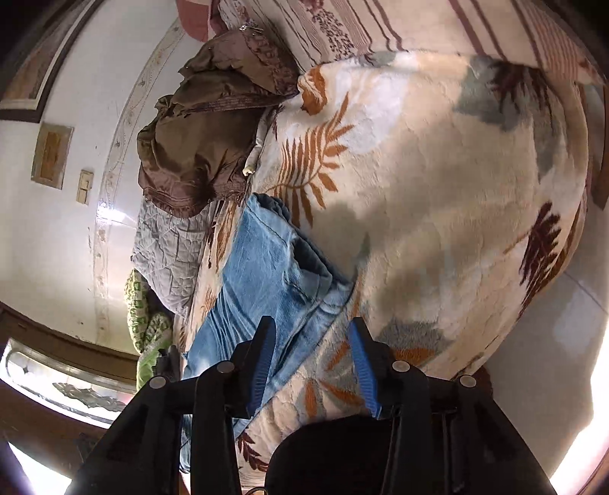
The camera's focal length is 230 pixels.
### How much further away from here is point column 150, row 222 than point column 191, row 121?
26.8 cm

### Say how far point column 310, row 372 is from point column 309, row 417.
4.7 cm

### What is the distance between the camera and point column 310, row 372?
16.5 cm

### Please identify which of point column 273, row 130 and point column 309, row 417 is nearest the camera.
Point column 309, row 417

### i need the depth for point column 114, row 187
77.2 cm

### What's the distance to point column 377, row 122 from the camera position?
14.2 cm

